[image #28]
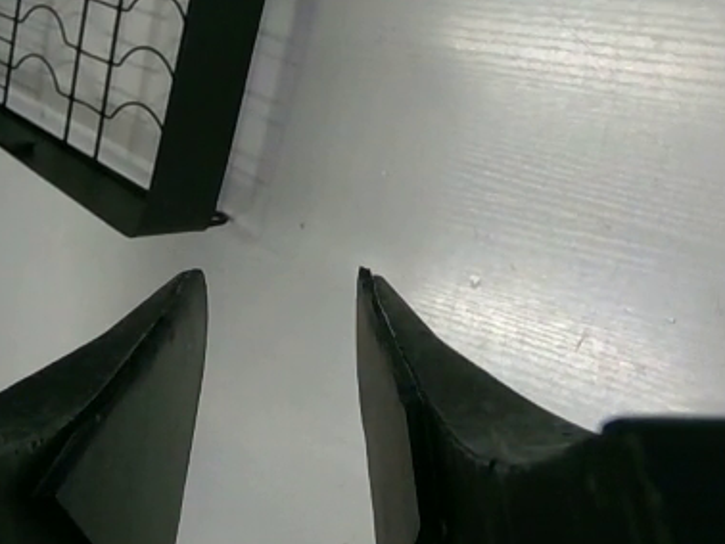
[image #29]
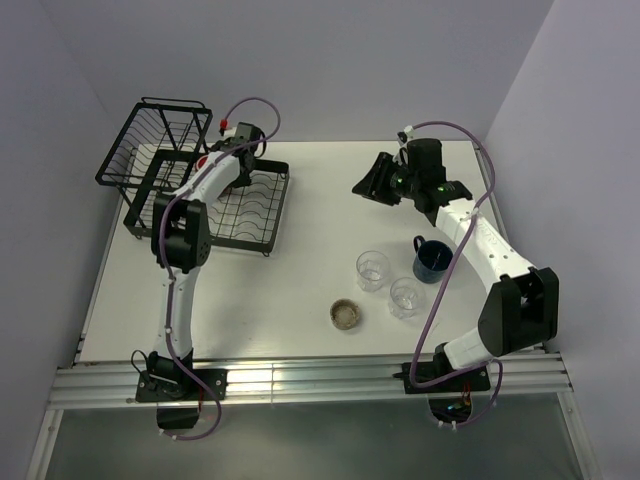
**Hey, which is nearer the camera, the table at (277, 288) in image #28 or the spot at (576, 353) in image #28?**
The spot at (576, 353) in image #28 is nearer the lens.

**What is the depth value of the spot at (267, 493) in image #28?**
I'd say 465 mm.

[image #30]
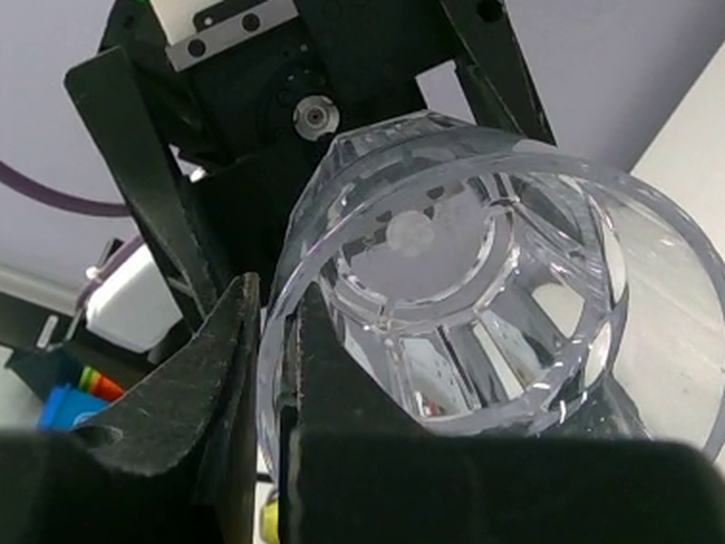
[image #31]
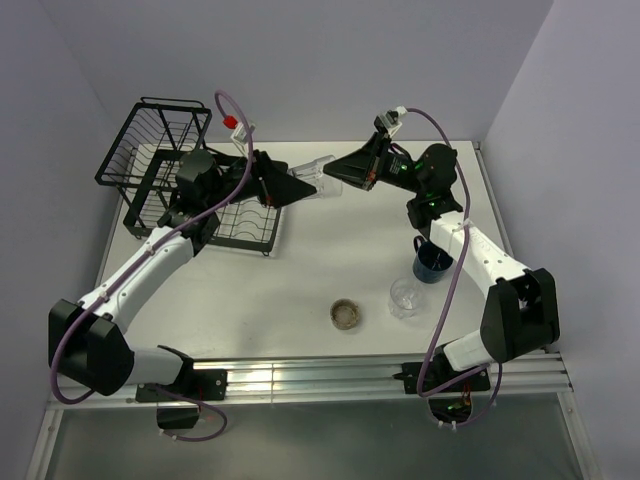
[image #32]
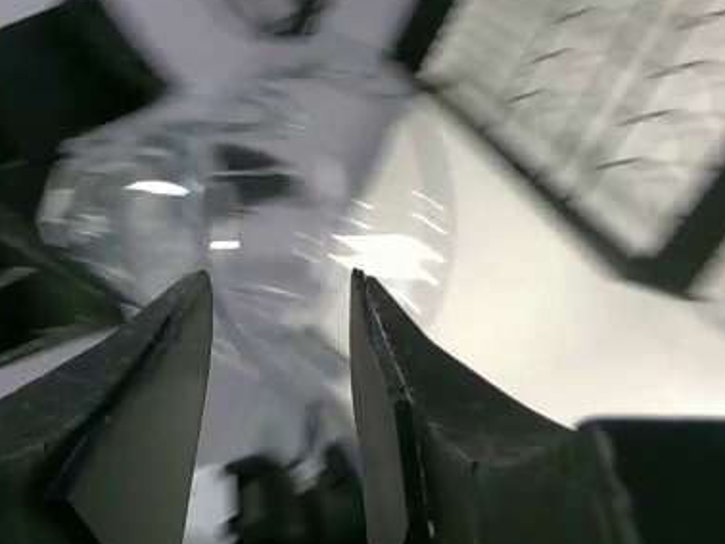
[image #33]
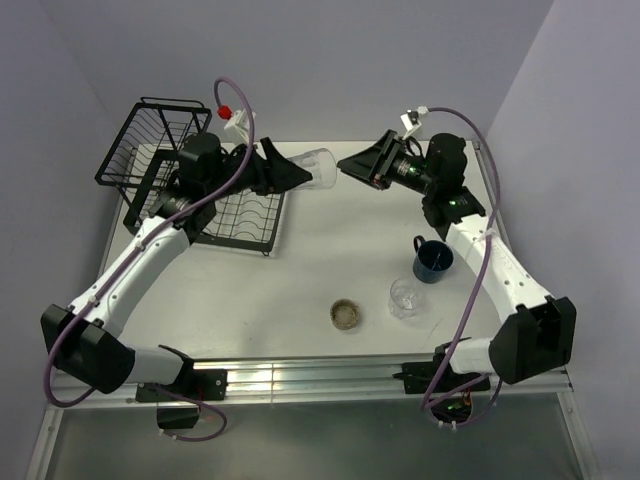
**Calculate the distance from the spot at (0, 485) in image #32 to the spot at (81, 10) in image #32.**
I get 258 mm.

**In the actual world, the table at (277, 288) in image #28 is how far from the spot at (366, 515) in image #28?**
About 133 mm, straight-line.

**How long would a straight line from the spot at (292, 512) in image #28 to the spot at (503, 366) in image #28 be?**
approx 172 mm

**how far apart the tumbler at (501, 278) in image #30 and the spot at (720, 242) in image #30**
Close to 490 mm.

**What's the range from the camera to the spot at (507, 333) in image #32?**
Somewhere near 611 mm.

